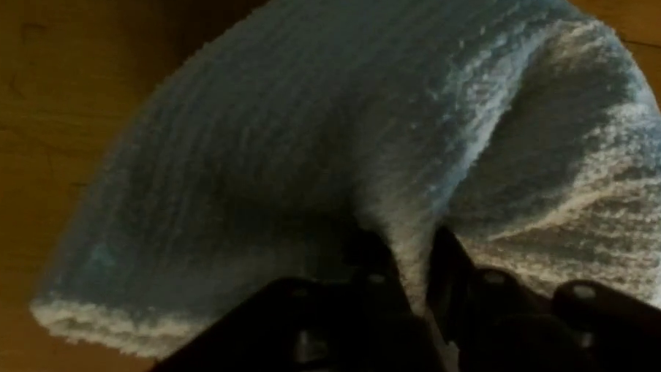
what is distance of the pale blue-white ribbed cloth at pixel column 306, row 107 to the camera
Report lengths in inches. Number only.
6.3

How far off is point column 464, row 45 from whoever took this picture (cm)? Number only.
15.7

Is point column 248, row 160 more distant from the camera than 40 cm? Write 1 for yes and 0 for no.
0

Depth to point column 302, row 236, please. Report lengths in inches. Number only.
6.6

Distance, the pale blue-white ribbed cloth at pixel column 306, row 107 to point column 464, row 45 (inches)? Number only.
1.9

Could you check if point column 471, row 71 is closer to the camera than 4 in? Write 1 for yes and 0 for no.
0

